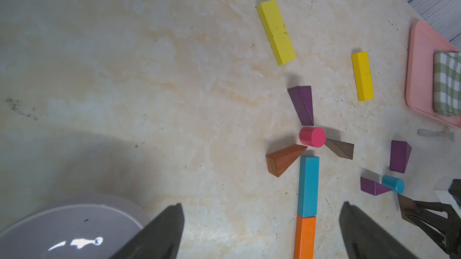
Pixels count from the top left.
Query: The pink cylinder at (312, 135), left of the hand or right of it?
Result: Right
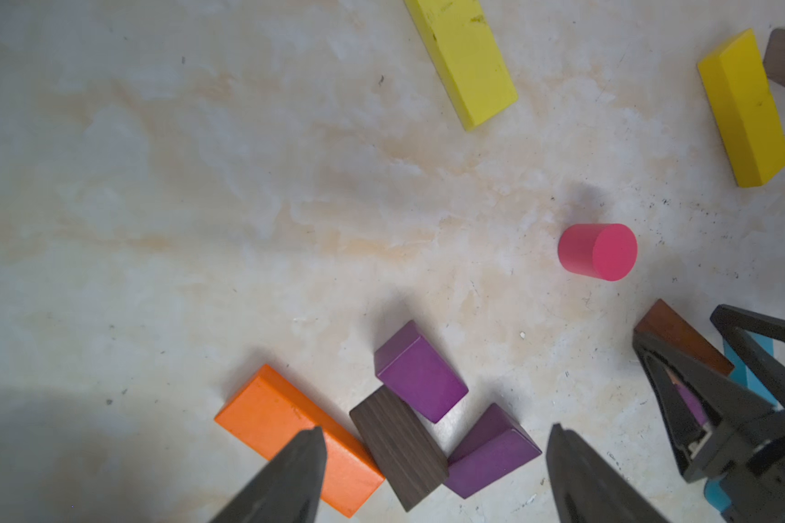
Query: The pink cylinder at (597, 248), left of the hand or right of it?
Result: Right
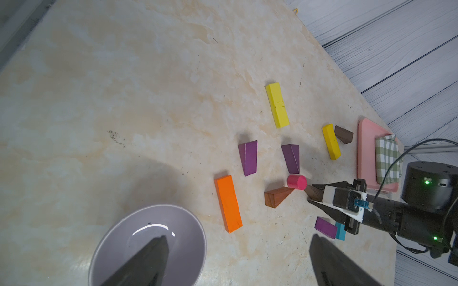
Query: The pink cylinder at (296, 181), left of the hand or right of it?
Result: Right
